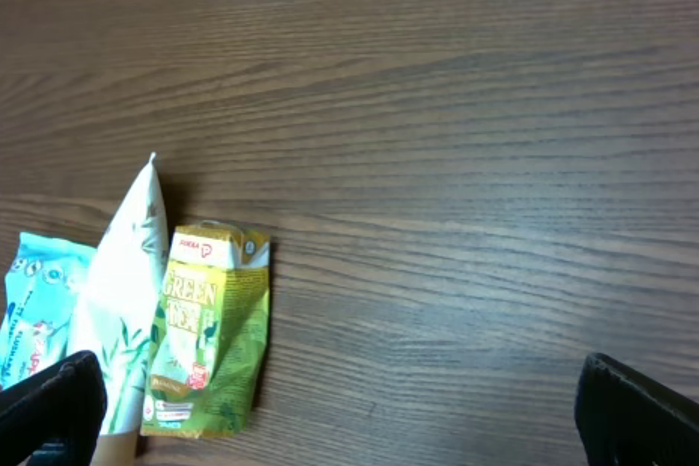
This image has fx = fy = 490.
Compared with the jaws, is the teal packet on the left or the right? Left
What is the remaining forward travel for the fingers to reach the teal packet in m? Roughly is fine. Roughly 0.23 meters
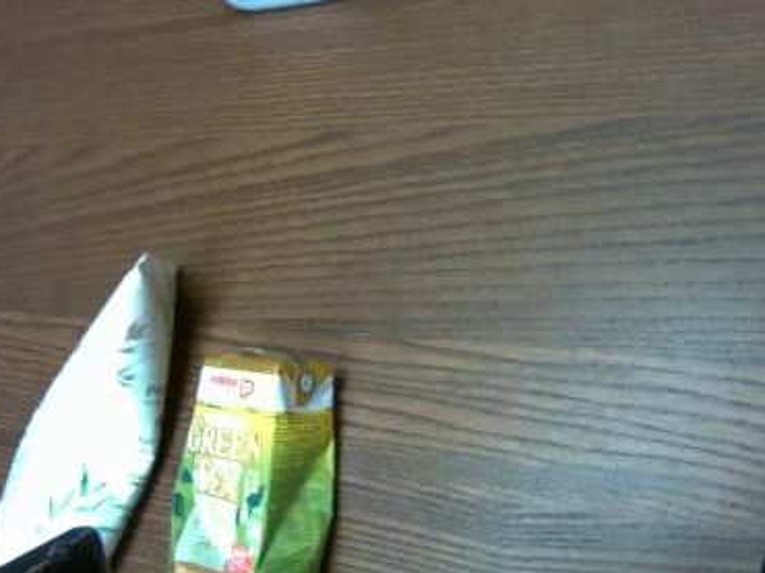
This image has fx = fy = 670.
Compared with the jaws, is the tube on the left or the right? Left
What is the remaining forward travel for the fingers to reach the tube in m? Roughly is fine. Roughly 0.20 meters
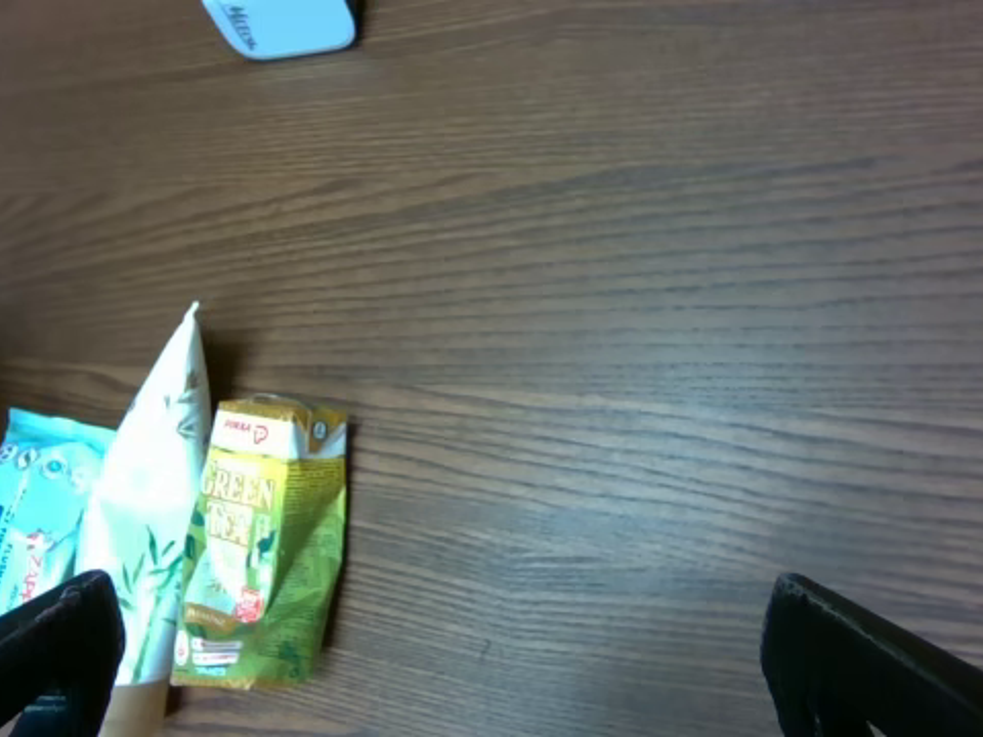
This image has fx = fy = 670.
Compared with the jaws, is the teal packet on the left or the right? Left
What is the remaining forward travel for the fingers to reach the teal packet in m? Roughly is fine. Roughly 0.24 meters
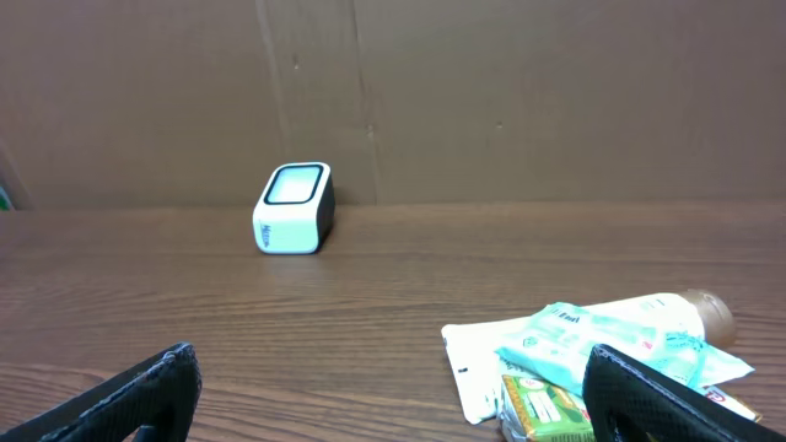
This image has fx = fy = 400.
Compared with the jaws, is the green packet @ (544, 416) on the left or the right? Right
What is the remaining forward travel for the fingers to reach the green packet @ (544, 416) in m? Roughly is fine. Roughly 0.09 meters
